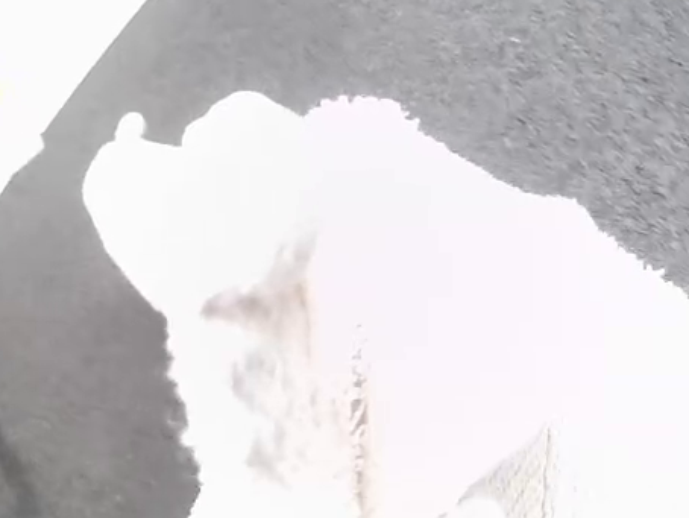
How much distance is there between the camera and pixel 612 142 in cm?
25.1

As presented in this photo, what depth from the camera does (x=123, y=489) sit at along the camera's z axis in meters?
0.316

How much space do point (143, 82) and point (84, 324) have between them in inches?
6.23

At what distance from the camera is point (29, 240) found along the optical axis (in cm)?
47.3

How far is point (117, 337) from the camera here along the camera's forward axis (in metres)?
0.366

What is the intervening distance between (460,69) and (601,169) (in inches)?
3.25

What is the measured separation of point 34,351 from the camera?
1.345 feet

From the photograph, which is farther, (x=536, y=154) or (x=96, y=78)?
(x=96, y=78)

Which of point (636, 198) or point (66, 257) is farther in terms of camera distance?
point (66, 257)

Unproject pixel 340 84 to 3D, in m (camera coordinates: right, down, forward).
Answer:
(-0.002, -0.074, 0.351)

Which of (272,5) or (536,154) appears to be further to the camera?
(272,5)

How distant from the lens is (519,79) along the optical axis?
0.288 metres

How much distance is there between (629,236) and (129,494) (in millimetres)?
211

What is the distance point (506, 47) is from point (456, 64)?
0.022m

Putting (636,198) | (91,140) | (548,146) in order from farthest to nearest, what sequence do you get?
1. (91,140)
2. (548,146)
3. (636,198)

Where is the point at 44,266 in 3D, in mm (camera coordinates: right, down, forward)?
(-168, 3, 444)

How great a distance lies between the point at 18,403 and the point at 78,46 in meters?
0.322

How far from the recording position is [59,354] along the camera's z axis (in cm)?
39.2

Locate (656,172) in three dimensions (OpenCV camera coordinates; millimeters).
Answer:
(94, -27, 236)

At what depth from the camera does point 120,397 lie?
1.131ft

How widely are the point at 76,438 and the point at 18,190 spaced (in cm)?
23.2

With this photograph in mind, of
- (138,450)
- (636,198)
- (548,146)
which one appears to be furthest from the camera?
(138,450)

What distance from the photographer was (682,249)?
0.720ft
